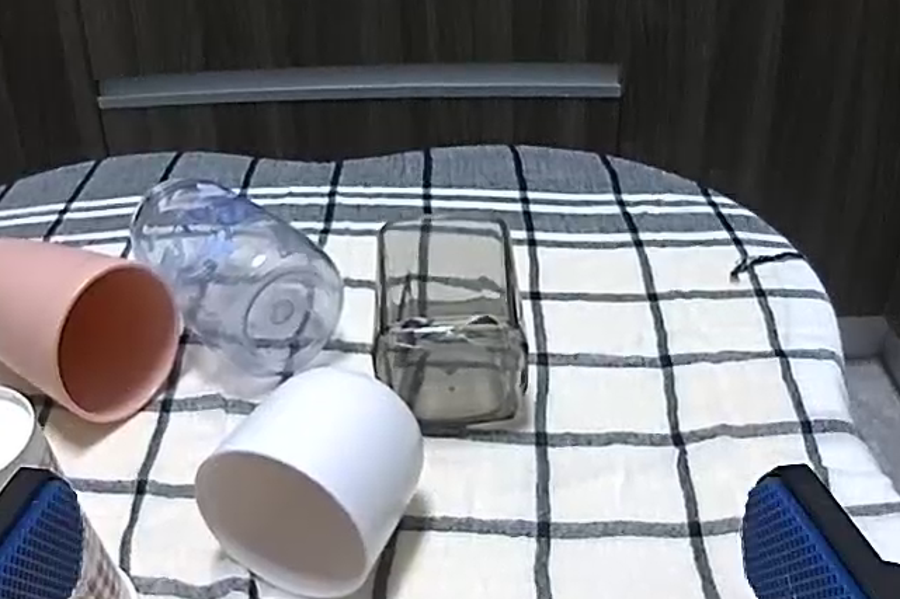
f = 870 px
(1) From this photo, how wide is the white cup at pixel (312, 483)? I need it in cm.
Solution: Approx. 6.2 cm.
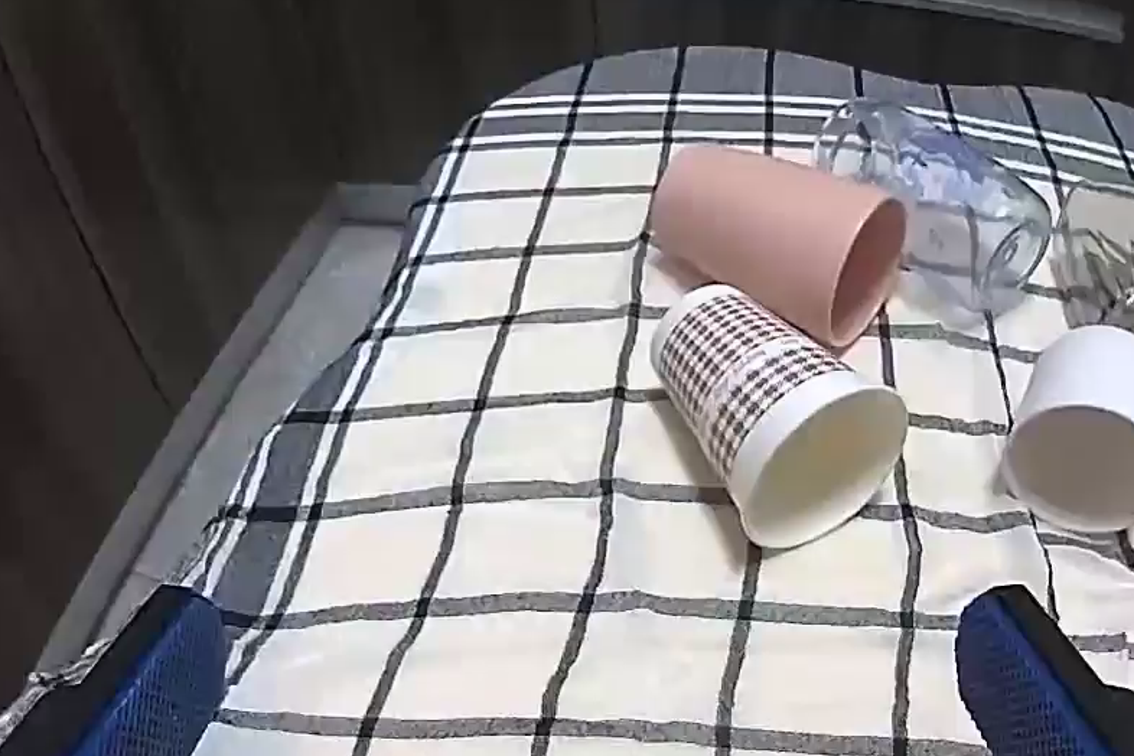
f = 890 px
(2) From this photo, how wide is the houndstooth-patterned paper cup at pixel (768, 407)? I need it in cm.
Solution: Approx. 5.9 cm.
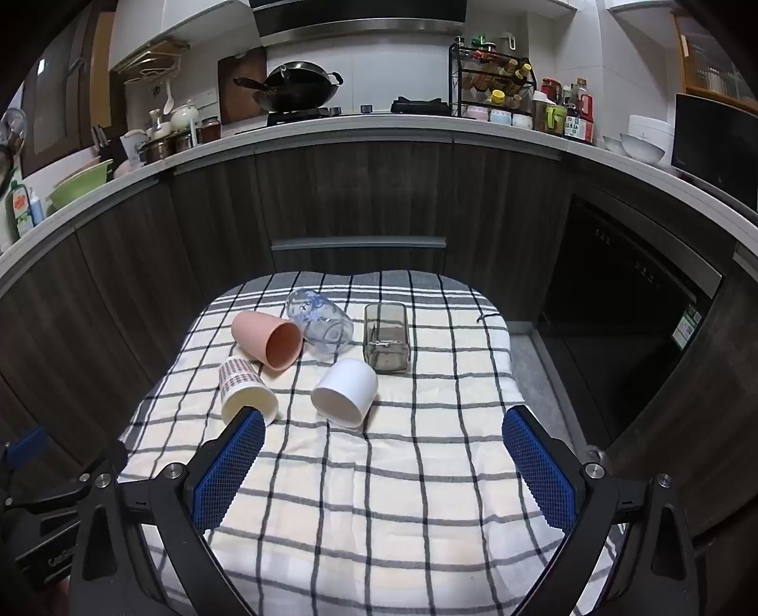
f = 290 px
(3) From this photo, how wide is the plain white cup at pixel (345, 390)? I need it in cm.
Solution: Approx. 6.2 cm.
